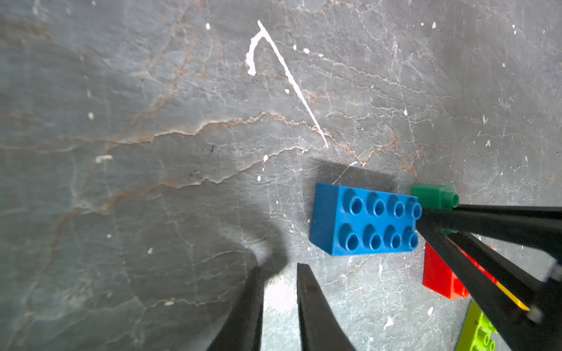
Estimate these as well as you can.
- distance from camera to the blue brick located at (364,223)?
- approx. 10.2 centimetres
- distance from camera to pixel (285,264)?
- approx. 10.3 centimetres
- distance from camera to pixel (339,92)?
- approx. 11.8 centimetres
